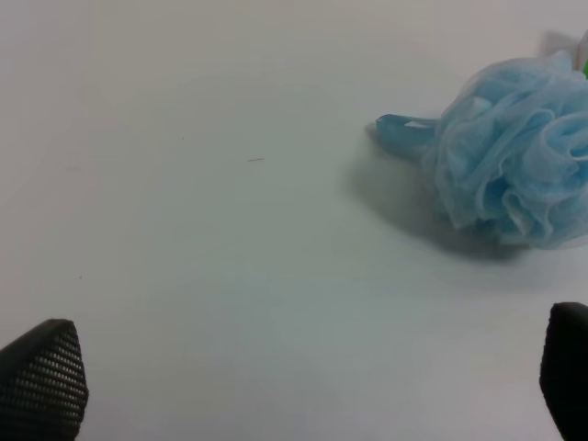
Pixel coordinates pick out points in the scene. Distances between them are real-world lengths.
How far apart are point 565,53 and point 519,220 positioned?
130mm

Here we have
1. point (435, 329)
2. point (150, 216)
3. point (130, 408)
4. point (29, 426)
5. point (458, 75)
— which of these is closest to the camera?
point (29, 426)

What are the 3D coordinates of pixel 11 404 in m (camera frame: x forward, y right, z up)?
(0.093, -0.047, -0.030)

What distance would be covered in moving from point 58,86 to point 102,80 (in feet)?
0.121

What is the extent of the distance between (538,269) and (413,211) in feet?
0.324

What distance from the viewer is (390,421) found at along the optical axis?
13.76 inches

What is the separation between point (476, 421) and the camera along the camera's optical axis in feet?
1.157

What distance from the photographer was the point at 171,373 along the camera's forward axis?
1.175 ft

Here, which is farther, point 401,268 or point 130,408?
point 401,268

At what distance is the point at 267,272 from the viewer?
40.1 centimetres

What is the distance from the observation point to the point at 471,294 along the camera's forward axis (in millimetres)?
400

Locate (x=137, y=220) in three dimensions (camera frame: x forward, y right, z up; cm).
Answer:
(41.8, -11.9, 0.1)

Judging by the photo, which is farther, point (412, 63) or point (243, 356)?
point (412, 63)

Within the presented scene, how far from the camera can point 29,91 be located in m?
0.483

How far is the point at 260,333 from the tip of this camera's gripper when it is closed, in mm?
261

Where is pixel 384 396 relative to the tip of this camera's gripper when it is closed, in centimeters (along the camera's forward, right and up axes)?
(23.8, 5.2, -8.3)

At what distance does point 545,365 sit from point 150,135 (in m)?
0.396

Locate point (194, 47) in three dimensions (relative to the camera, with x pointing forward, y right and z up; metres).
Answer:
(0.522, -0.095, 0.162)

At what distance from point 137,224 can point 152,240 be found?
1.8 cm

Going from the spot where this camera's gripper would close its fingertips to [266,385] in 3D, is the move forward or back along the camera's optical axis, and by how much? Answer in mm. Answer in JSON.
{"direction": "forward", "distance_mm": 237}

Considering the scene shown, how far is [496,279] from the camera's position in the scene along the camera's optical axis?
407 mm

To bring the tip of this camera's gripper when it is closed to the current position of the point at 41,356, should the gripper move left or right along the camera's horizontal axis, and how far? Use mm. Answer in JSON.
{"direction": "left", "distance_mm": 50}

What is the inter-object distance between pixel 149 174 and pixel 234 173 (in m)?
0.067

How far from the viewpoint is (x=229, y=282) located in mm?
394

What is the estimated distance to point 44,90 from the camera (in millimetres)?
484

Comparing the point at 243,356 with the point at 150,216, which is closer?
the point at 243,356

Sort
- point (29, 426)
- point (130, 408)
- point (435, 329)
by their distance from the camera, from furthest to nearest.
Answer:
1. point (435, 329)
2. point (130, 408)
3. point (29, 426)
